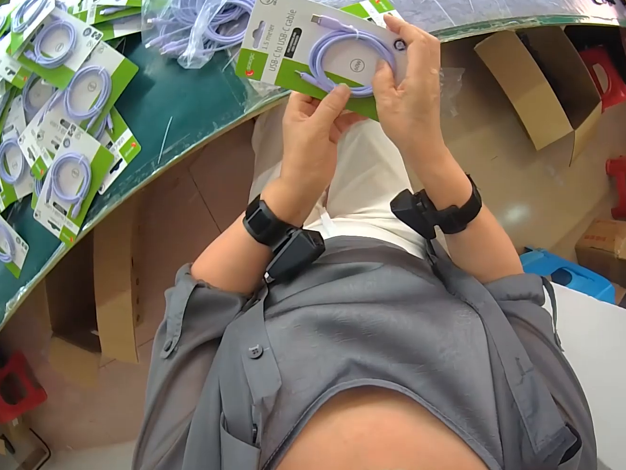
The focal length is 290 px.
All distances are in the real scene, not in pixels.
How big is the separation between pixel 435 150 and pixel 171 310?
0.305 metres

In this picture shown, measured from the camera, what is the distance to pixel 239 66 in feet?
0.853

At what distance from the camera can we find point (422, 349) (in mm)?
187

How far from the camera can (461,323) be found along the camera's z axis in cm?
19.9

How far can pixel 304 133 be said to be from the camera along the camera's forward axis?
0.874 ft

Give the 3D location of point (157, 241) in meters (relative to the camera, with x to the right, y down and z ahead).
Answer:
(-0.609, 0.022, 1.022)

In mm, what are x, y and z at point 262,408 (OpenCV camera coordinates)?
(-33, 112, 163)

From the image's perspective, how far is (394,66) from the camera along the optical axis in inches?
9.66

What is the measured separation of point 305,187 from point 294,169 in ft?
0.076

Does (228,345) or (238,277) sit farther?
(238,277)

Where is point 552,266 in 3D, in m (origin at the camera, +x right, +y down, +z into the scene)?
(0.957, 0.120, 0.866)

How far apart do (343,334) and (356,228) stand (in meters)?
0.251

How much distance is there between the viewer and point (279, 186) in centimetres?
29.3

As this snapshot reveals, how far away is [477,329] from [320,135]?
8.76 inches

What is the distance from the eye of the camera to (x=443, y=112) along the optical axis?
3.271 ft

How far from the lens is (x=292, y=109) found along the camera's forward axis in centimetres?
28.2

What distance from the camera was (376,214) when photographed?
0.517 m

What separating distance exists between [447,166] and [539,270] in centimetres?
97.1

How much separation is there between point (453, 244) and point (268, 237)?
214 mm
